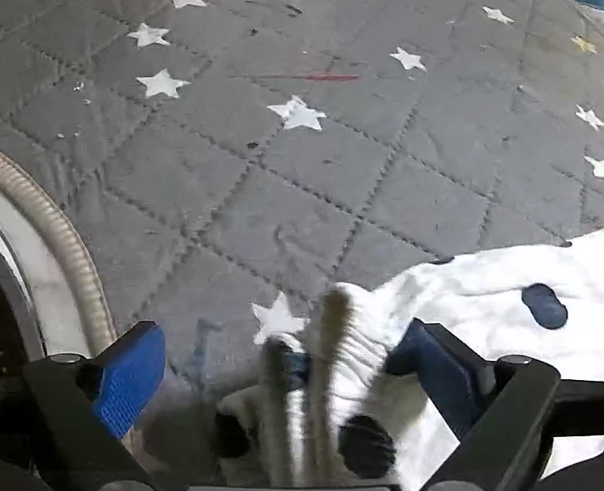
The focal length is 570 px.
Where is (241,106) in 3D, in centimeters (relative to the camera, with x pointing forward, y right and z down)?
(28.5, -3.1, -7.1)

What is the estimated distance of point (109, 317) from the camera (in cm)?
19.9

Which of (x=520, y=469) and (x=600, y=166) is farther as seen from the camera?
(x=600, y=166)

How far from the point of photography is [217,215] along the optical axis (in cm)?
24.1

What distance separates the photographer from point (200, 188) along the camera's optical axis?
9.76 inches

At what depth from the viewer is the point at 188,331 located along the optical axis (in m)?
0.20

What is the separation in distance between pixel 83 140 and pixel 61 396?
0.624 feet

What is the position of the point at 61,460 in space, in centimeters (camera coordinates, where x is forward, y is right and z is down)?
(6.9, -3.3, 3.0)

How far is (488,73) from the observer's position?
0.35m

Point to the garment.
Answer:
[516, 301]

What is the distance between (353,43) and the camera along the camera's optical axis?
0.34 metres

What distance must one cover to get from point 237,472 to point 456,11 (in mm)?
366

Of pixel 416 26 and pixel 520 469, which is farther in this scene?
pixel 416 26

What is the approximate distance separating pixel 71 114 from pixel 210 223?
0.312ft

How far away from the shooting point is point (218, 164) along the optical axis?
0.848 feet

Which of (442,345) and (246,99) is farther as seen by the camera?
(246,99)

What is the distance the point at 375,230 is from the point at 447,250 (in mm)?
35

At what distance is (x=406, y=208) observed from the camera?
10.45 inches
